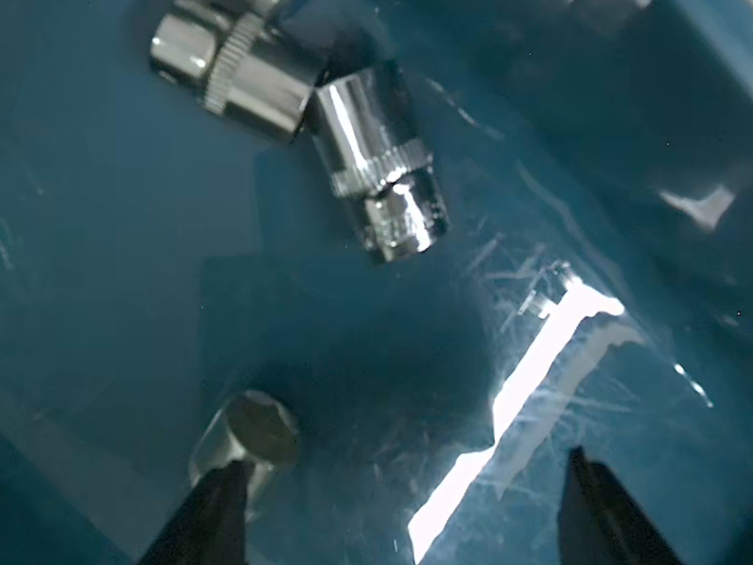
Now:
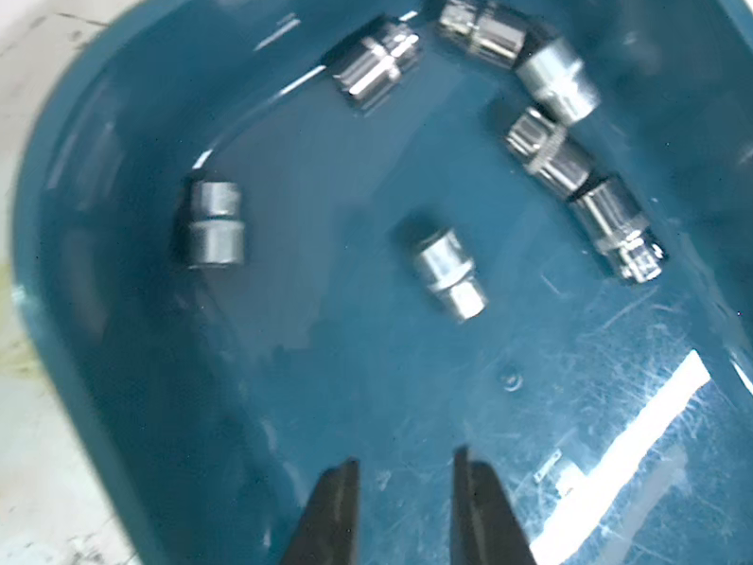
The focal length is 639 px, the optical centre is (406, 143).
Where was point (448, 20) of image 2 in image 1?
out of view
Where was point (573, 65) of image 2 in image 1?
out of view
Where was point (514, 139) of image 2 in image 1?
[168, 55]
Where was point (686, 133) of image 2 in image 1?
out of view
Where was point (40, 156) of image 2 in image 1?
out of view
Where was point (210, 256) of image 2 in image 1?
out of view
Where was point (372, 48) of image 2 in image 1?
out of view
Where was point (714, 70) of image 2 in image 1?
out of view
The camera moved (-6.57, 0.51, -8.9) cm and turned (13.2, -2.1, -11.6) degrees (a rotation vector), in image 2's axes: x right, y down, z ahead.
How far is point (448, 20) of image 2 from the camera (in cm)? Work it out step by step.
Match in image 1: out of view, so can't triangulate
Estimated depth ≈ 19.3 cm
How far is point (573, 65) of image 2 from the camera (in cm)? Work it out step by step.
Match in image 1: out of view, so can't triangulate
Estimated depth ≈ 19.2 cm
